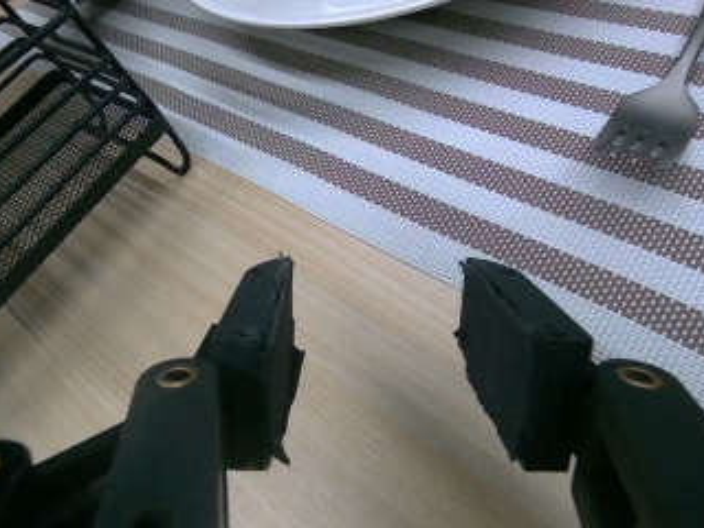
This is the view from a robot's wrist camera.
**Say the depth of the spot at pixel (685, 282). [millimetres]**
135

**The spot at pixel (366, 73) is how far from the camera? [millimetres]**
205

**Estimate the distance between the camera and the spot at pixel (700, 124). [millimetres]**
158

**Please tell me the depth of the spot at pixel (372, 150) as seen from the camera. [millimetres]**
183

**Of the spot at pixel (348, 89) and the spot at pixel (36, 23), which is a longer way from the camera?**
spot at pixel (36, 23)

